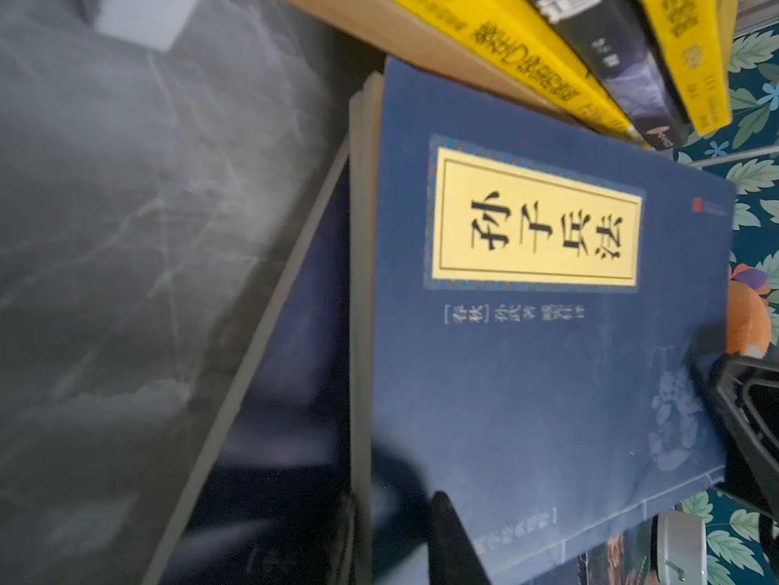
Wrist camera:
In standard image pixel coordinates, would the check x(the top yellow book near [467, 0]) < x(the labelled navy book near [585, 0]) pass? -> yes
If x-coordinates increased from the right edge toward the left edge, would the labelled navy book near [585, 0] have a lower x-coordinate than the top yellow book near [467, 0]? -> yes
